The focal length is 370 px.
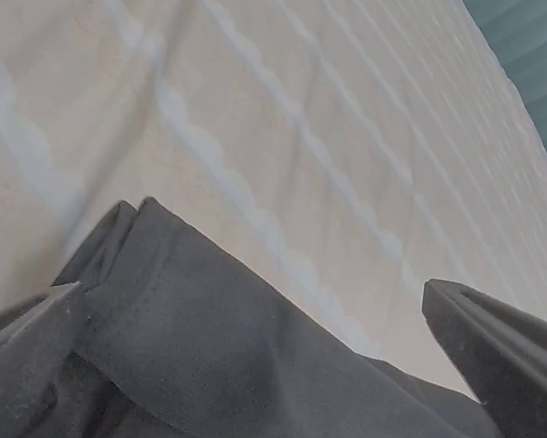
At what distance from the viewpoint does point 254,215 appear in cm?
19.8

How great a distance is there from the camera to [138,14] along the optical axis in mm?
167

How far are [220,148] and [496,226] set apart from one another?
44.5cm

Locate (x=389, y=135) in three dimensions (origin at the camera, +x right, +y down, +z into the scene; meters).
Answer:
(0.106, -0.072, 0.324)

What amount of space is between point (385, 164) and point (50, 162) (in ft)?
0.838

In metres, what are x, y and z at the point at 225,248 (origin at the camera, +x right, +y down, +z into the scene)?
(-0.023, 0.015, 0.182)

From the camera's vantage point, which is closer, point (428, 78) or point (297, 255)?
point (297, 255)

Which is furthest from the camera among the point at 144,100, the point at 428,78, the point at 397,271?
the point at 428,78

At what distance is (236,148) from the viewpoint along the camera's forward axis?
199 mm

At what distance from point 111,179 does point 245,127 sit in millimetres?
88

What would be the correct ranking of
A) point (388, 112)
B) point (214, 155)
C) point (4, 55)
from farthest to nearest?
point (388, 112)
point (214, 155)
point (4, 55)

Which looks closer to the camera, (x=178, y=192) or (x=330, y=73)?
(x=178, y=192)

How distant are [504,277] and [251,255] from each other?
1.345 ft

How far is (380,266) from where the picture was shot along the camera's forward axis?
0.874 ft

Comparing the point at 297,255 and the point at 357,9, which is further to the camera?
the point at 357,9

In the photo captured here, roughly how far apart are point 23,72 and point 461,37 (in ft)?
2.878

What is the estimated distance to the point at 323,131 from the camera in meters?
0.258

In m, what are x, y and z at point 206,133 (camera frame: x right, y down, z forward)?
(-0.035, -0.044, 0.188)

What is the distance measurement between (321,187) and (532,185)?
2.488 ft

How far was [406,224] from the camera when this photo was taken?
305mm

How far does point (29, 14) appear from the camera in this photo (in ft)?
0.417

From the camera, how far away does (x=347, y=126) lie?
11.08 inches

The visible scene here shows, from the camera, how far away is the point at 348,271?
0.791 feet
